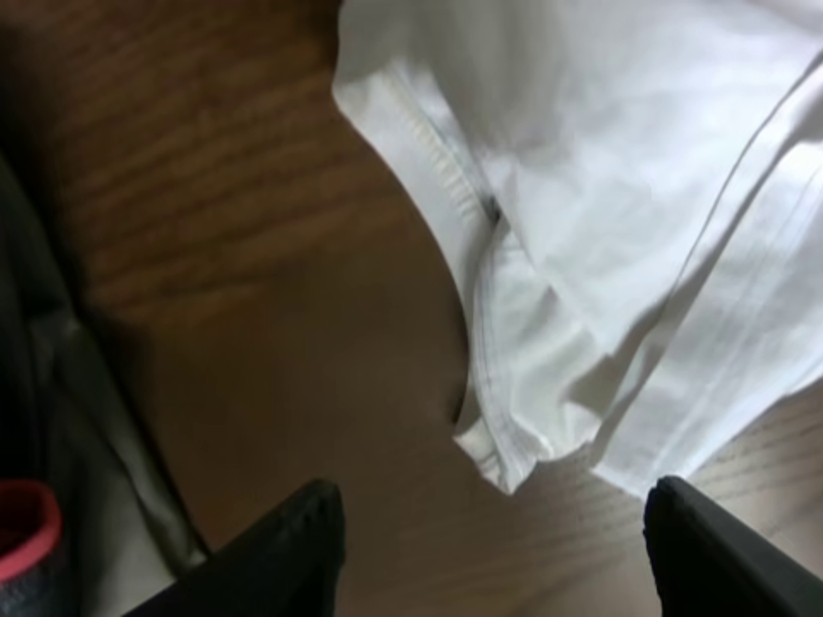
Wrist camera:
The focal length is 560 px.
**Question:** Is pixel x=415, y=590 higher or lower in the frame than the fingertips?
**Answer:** lower

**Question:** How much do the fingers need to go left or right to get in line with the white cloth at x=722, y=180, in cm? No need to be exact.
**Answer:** right 8

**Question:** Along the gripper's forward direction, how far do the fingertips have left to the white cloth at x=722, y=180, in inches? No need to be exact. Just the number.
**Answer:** 5

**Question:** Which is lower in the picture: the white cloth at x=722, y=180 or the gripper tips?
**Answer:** the gripper tips

